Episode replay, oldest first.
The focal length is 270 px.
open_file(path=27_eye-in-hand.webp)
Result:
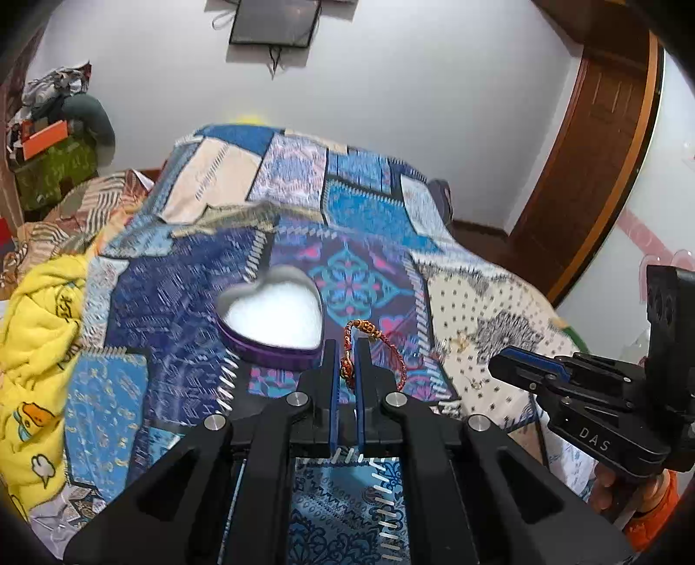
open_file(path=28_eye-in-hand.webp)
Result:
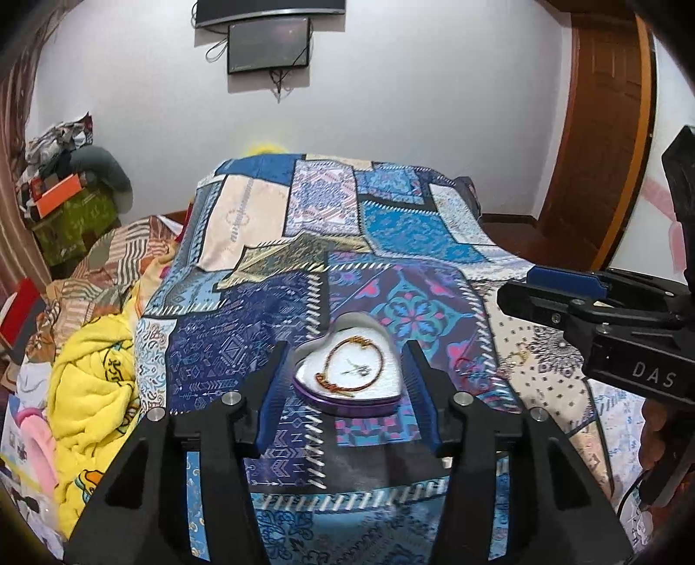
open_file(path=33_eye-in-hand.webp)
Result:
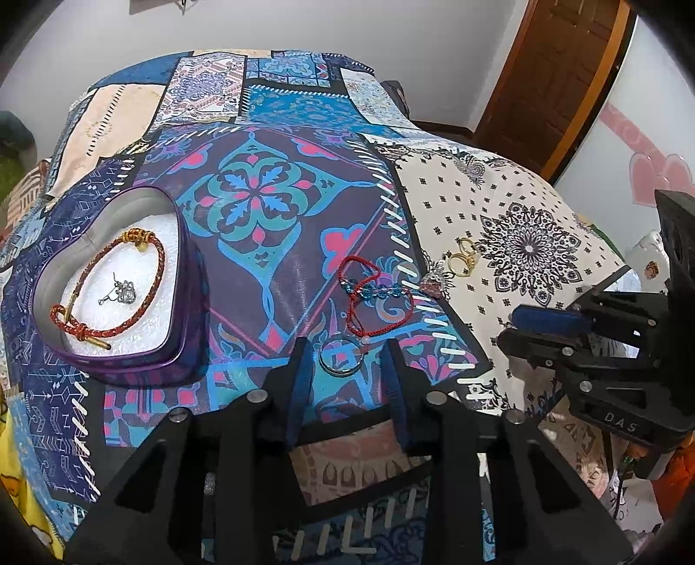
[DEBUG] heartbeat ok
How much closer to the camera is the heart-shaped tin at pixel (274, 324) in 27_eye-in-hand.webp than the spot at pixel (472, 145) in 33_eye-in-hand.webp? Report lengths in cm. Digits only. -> 153.5
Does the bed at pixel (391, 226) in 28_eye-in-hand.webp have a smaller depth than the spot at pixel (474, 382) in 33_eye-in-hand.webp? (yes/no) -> No.
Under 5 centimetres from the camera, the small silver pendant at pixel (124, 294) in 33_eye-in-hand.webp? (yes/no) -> No.
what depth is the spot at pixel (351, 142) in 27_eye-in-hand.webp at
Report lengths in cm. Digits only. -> 137.5
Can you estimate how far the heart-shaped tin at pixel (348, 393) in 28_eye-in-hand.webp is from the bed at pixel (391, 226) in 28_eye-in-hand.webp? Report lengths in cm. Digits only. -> 47.1
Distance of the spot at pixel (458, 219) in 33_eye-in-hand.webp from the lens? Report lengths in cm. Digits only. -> 20.5
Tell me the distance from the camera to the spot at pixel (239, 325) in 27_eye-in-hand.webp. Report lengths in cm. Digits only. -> 21.0
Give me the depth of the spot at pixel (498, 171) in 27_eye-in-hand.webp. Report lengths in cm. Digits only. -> 165.3
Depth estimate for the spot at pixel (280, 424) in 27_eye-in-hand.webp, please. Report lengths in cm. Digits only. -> 6.6
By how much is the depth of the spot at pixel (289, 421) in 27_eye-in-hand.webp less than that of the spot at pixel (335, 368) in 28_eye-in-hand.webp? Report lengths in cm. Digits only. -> 15.7
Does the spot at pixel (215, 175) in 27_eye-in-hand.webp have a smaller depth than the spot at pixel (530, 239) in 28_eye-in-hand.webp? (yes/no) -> Yes.
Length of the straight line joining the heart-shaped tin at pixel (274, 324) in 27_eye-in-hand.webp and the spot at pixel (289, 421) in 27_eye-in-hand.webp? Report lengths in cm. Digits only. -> 16.0
